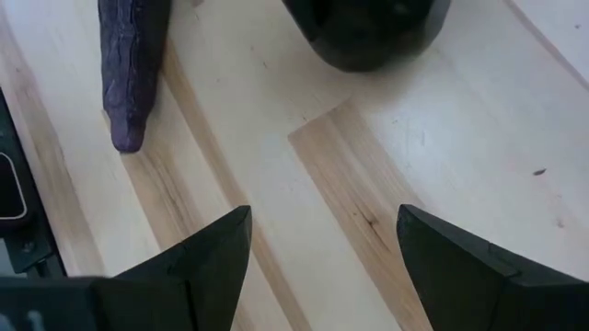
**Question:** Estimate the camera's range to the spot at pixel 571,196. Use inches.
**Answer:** 5.2 in

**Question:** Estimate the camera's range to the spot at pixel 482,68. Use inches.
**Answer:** 5.8 in

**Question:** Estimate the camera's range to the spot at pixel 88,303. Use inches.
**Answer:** 1.4 in

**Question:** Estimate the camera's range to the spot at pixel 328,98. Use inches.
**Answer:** 6.2 in

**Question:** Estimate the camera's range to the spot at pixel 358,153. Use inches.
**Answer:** 5.9 in

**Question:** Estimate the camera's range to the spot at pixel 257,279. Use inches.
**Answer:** 5.8 in

